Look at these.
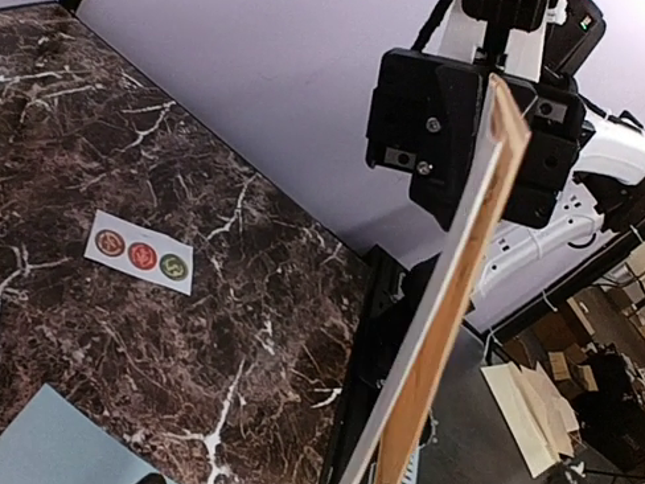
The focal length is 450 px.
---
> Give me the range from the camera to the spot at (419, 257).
The spot at (419, 257) lies at roughly 78.2 centimeters from the camera.
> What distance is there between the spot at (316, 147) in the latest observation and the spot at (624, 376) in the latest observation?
The distance from the spot at (316, 147) in the latest observation to the spot at (624, 376) in the latest observation is 334.8 centimeters.
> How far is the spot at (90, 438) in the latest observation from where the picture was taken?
The photo places the spot at (90, 438) in the latest observation at a depth of 28.4 centimeters.
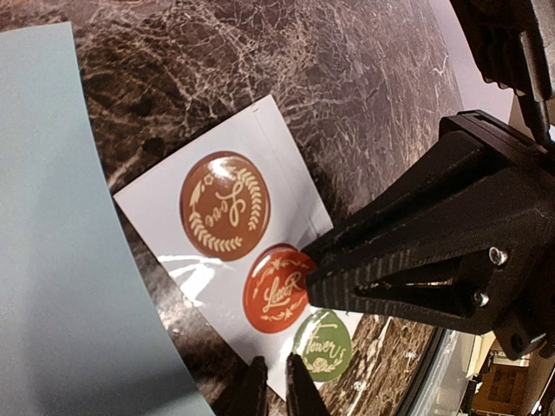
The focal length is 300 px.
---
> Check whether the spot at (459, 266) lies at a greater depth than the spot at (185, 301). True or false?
True.
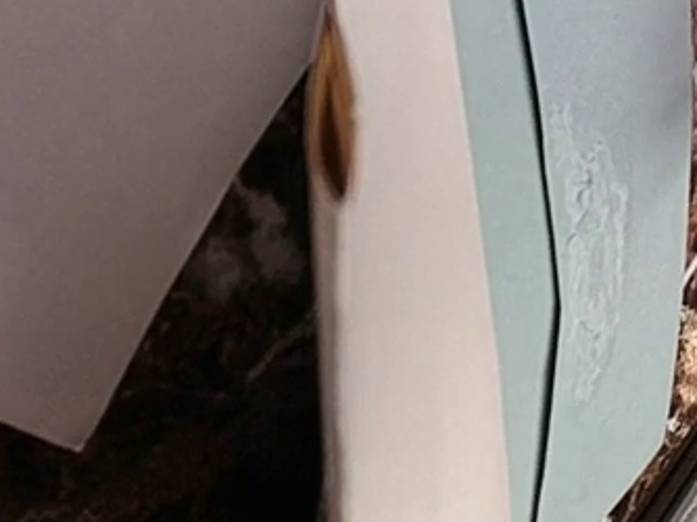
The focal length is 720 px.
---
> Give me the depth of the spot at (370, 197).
The distance between the camera and the spot at (370, 197) comes out to 9.9 centimeters.
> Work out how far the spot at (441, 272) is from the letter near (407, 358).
The letter near (407, 358) lies at a distance from the spot at (441, 272) of about 1.5 centimeters.
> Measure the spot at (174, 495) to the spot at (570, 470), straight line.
distance from the spot at (174, 495) to the spot at (570, 470) is roughly 13.0 centimeters
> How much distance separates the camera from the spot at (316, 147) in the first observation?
The range from the camera to the spot at (316, 147) in the first observation is 72.3 centimeters.
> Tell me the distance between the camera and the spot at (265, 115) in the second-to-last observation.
The spot at (265, 115) in the second-to-last observation sits 10.1 centimeters from the camera.
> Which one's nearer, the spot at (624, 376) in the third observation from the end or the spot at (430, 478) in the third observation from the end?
Of the spot at (624, 376) in the third observation from the end and the spot at (430, 478) in the third observation from the end, the lower depth value goes to the spot at (430, 478) in the third observation from the end.
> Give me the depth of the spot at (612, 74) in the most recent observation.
The spot at (612, 74) in the most recent observation appears at a camera distance of 15.0 centimeters.
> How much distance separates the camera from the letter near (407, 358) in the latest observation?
As far as I can tell, the letter near (407, 358) in the latest observation is 11.5 centimeters from the camera.
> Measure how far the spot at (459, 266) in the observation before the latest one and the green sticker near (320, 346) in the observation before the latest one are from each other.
Straight-line distance, the spot at (459, 266) in the observation before the latest one to the green sticker near (320, 346) in the observation before the latest one: 6.4 centimeters.
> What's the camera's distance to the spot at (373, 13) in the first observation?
The camera sees the spot at (373, 13) in the first observation at a depth of 60.6 centimeters.
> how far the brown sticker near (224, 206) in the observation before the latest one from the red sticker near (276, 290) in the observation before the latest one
Straight-line distance, the brown sticker near (224, 206) in the observation before the latest one to the red sticker near (276, 290) in the observation before the latest one: 3.4 centimeters.
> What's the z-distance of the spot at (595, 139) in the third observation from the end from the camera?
Along the camera's viewing axis, the spot at (595, 139) in the third observation from the end is 33.9 centimeters out.
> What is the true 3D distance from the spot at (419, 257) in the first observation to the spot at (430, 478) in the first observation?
The straight-line distance between the spot at (419, 257) in the first observation and the spot at (430, 478) in the first observation is 39.6 centimeters.
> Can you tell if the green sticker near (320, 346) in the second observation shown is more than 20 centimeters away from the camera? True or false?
False.
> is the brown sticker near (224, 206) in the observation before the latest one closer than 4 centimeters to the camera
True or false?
False.
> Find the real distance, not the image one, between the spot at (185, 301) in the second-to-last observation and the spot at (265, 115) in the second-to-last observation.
The distance separating the spot at (185, 301) in the second-to-last observation and the spot at (265, 115) in the second-to-last observation is roughly 6.6 centimeters.
